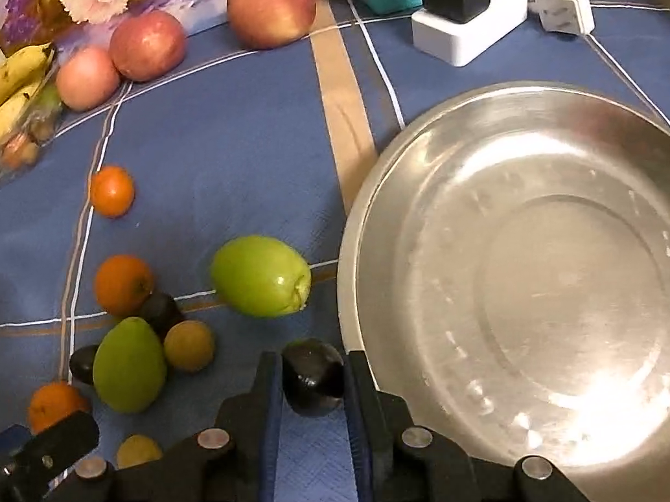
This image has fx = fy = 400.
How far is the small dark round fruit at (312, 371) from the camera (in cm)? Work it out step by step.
Actual size: about 2.5 cm
Endpoints: (311, 338), (314, 415)
Apparent size = sqrt((314 - 311)^2 + (415 - 338)^2) = 77 px
Distance from the camera = focal length * actual size / apparent size = 400 * 2.5 / 77 = 13.0 cm
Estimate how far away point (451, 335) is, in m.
0.172
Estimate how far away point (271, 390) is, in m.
0.097
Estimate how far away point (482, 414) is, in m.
0.153
